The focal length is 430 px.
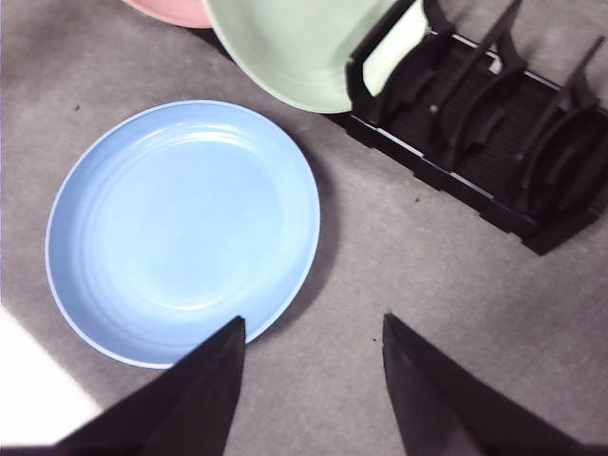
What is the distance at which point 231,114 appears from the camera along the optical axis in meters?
0.33

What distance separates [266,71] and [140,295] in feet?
0.59

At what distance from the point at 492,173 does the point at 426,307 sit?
0.11 metres

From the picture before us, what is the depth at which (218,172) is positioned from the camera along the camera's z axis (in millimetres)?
337

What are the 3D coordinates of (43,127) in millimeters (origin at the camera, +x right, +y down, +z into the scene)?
(-233, -86, 374)

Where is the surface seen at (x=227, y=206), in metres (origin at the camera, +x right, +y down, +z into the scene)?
(-0.064, -0.015, 0.327)

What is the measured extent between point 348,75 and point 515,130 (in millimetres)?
135

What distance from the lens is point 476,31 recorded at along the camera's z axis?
363 millimetres

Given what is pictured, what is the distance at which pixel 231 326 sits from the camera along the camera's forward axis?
112 mm

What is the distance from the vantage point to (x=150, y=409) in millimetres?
76

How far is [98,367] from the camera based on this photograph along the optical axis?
0.30 m

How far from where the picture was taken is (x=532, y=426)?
6.9 centimetres

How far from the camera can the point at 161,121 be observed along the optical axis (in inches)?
13.36

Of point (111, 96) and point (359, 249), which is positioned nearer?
point (359, 249)

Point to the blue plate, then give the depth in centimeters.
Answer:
(180,229), 32.5 centimeters

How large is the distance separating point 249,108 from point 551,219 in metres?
0.24

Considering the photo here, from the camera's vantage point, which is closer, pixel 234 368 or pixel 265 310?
pixel 234 368

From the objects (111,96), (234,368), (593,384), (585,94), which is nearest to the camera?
(234,368)
